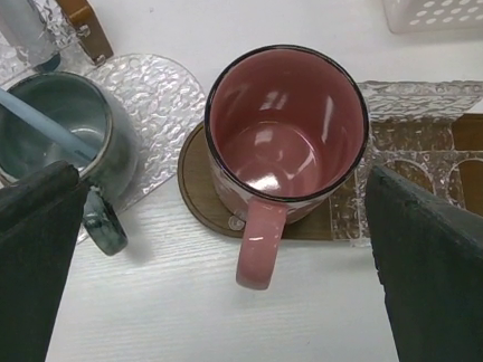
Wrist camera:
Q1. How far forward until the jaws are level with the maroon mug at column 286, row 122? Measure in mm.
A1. Around 140 mm.

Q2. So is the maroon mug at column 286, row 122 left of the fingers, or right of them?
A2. Right.

